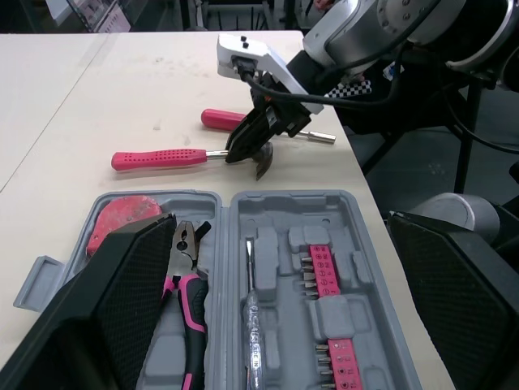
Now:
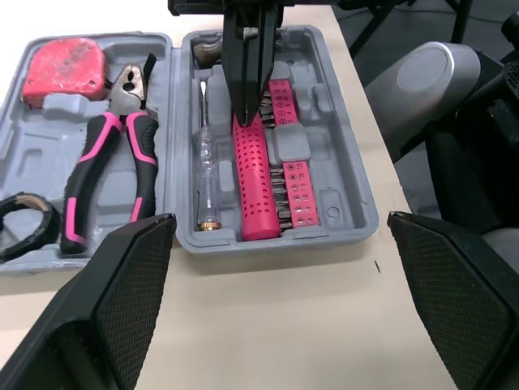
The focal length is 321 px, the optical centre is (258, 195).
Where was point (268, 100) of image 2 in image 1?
[309, 265]
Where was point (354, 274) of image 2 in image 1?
out of view
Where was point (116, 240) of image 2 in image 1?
on the gripper
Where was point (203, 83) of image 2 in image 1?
[248, 243]
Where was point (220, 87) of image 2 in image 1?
[265, 250]
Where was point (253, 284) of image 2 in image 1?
out of view
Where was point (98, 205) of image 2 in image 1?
[145, 374]
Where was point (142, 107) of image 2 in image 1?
[193, 268]
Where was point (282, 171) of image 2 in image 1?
[327, 349]
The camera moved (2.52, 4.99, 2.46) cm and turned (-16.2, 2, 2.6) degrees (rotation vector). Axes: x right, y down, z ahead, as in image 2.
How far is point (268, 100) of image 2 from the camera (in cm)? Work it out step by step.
Match in image 1: (309, 265)
Lens distortion: small
Corrected for the turn = (309, 265) rotated by (16.2, -2, -2.6) degrees = (298, 171)
Disparity in y = 171 - 100 = 71 px
Pixels from centre = 171 - 195 = -24 px
Depth = (focal length * move down - pixels from centre * move ahead) / disparity = (321 * 4.99 - (-24) * 2.46) / 71 = (1601.79 - (-59.04)) / 71 = 1660.83 / 71 = 23.4 cm
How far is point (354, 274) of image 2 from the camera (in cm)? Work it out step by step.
Match in image 1: out of view, so can't triangulate
Depth: about 18.1 cm
